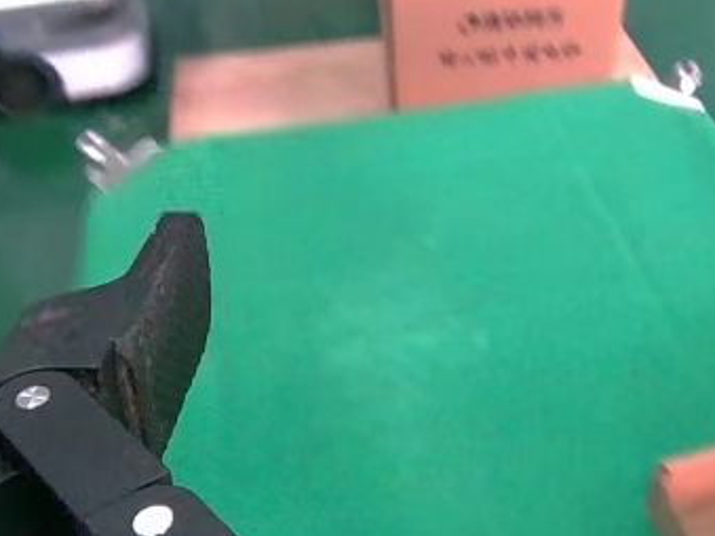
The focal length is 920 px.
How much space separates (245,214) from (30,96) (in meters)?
1.551

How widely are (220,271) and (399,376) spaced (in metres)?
0.189

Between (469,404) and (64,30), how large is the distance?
1753mm

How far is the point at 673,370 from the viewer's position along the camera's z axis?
0.653 metres

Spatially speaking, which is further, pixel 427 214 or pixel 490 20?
pixel 490 20

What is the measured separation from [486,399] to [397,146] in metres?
0.312

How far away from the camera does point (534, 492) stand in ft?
1.939

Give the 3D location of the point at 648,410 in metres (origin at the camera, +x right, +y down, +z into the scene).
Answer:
(0.203, 0.099, 0.630)

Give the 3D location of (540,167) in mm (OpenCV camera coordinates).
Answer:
(171, -93, 835)

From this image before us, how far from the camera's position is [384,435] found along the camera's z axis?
0.635 m

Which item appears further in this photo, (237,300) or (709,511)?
(237,300)

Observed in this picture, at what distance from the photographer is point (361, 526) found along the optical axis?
58.7 centimetres

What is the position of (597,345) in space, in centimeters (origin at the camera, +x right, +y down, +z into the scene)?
(18.0, 5.7, 67.7)

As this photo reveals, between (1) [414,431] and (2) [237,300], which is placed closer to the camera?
(1) [414,431]

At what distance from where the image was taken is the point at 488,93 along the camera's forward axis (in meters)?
1.600

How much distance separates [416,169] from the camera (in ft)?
2.784

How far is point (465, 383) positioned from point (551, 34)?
103.2 cm

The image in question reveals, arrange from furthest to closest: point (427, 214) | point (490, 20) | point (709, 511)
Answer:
point (490, 20) > point (427, 214) > point (709, 511)

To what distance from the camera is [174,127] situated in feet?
6.835

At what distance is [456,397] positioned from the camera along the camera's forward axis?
0.654 m

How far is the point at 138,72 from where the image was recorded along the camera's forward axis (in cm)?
221.4

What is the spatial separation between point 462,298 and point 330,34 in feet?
5.896

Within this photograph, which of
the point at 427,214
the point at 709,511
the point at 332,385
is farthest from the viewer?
the point at 427,214
